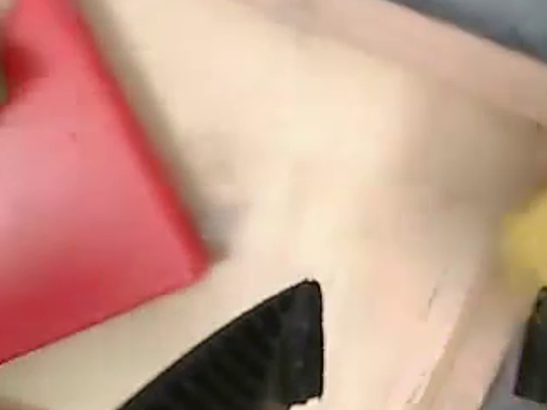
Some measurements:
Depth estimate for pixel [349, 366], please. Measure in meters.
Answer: 0.169 meters
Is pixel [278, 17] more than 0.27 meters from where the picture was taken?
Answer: no
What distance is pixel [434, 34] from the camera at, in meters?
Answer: 0.144 meters
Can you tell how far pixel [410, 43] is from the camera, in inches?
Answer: 5.7 inches
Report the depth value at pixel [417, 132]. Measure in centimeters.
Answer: 15.5 centimeters
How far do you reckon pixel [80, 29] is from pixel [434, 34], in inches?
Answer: 2.7 inches
